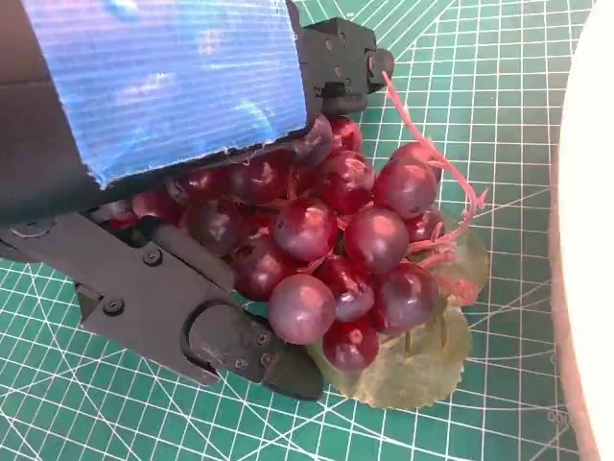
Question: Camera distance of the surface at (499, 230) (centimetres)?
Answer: 14 cm

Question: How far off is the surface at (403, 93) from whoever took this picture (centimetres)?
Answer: 18 cm

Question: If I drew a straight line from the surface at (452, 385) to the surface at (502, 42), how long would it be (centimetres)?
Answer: 16 cm

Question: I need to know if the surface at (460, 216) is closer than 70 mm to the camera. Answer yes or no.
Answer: no

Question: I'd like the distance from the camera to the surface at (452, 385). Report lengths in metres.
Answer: 0.12 m

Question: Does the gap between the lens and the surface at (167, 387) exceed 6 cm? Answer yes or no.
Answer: yes

